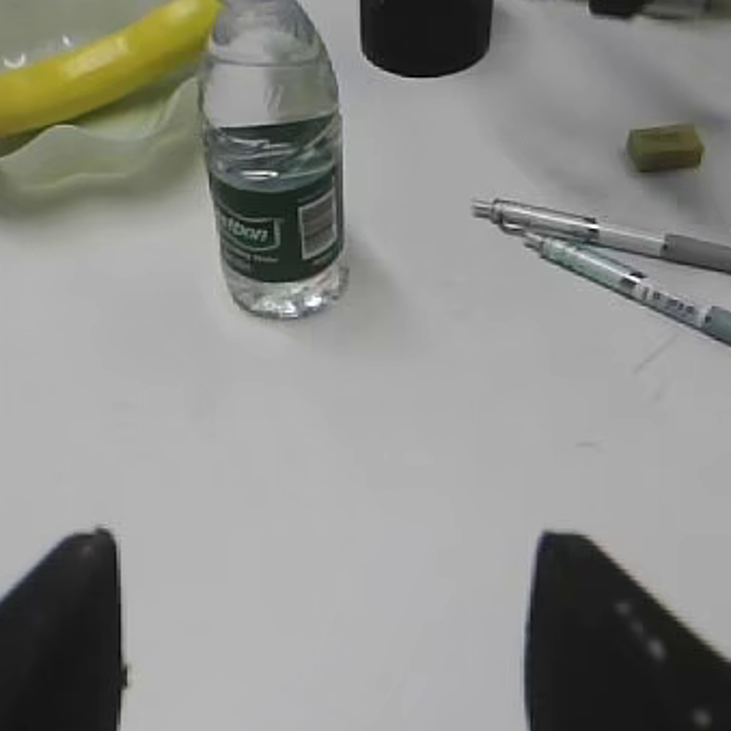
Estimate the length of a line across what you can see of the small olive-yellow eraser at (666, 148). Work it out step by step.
Real size ≈ 3.6 cm
Opposite edges: (628, 152), (701, 145)
Size in pixels = √((701 − 628)² + (152 − 145)²) = 73 px
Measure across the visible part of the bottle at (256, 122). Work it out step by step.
Real size ≈ 5.6 cm
Opposite edges: (204, 126), (340, 116)
Size in pixels = √((340 − 204)² + (126 − 116)²) = 136 px
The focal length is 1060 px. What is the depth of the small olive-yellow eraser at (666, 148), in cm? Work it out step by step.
Distance from the camera = focal length × real size / size in pixels = 1060 × 3.6 / 73 = 52.3 cm
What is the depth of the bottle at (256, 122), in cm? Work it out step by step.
Distance from the camera = focal length × real size / size in pixels = 1060 × 5.6 / 136 = 43.6 cm
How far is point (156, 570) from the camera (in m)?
0.41
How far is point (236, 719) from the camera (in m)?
0.36
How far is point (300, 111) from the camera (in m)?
0.42
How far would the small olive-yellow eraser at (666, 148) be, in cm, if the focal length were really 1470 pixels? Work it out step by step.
Distance from the camera = focal length × real size / size in pixels = 1470 × 3.6 / 73 = 72.5 cm
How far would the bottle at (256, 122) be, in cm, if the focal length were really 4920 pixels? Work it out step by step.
Distance from the camera = focal length × real size / size in pixels = 4920 × 5.6 / 136 = 202.6 cm
